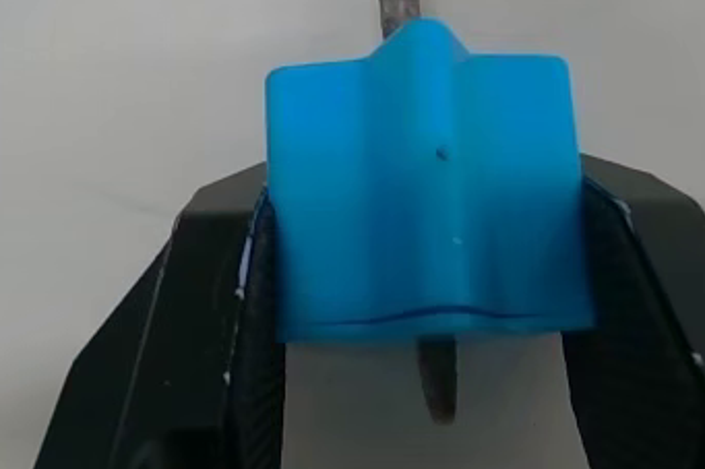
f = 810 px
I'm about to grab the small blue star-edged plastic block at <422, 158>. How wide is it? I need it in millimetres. Approximately 32 millimetres.
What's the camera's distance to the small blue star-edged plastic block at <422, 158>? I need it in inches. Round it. Approximately 3 inches.
